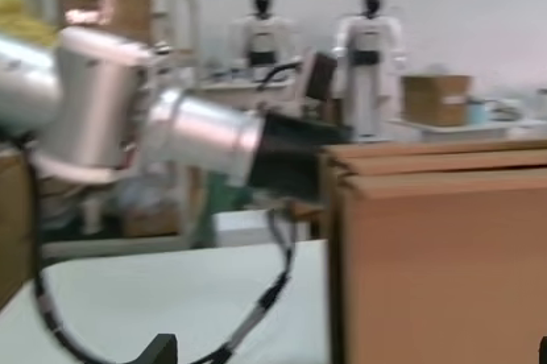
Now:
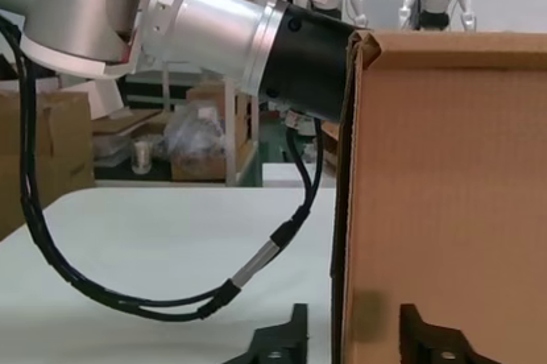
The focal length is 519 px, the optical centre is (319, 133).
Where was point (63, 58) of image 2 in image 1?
[75, 169]
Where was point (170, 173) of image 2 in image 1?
[123, 230]
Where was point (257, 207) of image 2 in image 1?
[231, 269]
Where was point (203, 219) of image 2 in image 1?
[180, 284]
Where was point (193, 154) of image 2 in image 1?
[145, 210]
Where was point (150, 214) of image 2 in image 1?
[129, 284]
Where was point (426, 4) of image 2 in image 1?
[358, 43]
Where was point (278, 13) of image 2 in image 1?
[257, 121]
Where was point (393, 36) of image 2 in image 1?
[368, 180]
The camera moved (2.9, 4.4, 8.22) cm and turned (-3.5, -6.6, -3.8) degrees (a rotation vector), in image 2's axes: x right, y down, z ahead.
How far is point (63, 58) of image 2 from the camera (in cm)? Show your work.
In image 1: (75, 169)
Lens distortion: small
Corrected for the turn = (75, 169) rotated by (3.5, 6.6, 3.8) degrees = (144, 123)
Parallax in x = 144 − 63 = 81 px
Pixels from centre = 144 − 319 = -175 px
Depth = (focal length × move right − pixels from centre × move ahead) / parallax = (519 × 2.9 − (-175) × 8.22) / 81 = (1505.1 − (-1438.5)) / 81 = 2943.6 / 81 = 36.3 cm
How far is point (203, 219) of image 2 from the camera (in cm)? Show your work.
In image 1: (180, 284)
Lens distortion: small
Corrected for the turn = (180, 284) rotated by (3.5, 6.6, 3.8) degrees = (236, 240)
Parallax in x = 236 − 203 = 33 px
Pixels from centre = 236 − 319 = -83 px
Depth = (focal length × move right − pixels from centre × move ahead) / parallax = (519 × 2.9 − (-83) × 8.22) / 33 = (1505.1 − (-682.26)) / 33 = 2187.36 / 33 = 66.3 cm
